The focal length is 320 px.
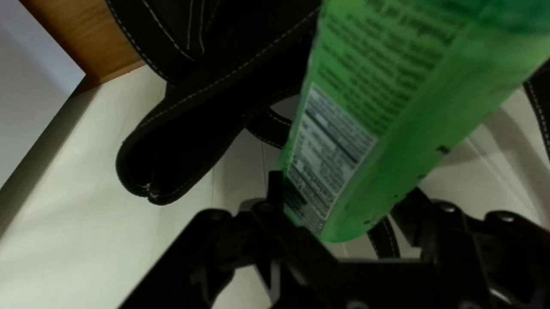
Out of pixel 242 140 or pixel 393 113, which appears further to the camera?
pixel 242 140

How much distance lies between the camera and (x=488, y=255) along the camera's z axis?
115 mm

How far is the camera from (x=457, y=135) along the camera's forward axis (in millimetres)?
88

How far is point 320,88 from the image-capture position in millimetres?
100

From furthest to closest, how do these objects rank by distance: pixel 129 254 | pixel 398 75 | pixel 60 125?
pixel 60 125 → pixel 129 254 → pixel 398 75

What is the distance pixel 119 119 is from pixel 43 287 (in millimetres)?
420

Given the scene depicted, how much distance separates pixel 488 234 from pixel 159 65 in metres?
0.222

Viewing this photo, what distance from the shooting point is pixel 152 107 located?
0.745m

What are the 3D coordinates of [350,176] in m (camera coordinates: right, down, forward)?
(0.025, 0.007, 0.108)

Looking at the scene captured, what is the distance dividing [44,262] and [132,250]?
17.3 centimetres

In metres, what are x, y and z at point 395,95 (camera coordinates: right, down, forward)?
(0.030, -0.015, 0.079)

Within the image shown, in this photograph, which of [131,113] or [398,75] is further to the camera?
[131,113]

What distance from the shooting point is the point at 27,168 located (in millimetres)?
767

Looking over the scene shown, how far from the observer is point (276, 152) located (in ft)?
1.556

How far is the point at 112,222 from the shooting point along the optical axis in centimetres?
50.1

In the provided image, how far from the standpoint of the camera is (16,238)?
0.570 metres

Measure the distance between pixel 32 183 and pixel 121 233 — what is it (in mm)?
387

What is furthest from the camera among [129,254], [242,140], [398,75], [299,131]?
[242,140]

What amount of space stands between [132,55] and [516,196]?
1.011 m

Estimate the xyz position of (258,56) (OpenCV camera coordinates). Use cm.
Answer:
(-1.2, -6.4, 20.1)

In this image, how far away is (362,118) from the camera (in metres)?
0.092

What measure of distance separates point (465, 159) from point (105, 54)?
1004 mm

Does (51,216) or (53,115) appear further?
(53,115)
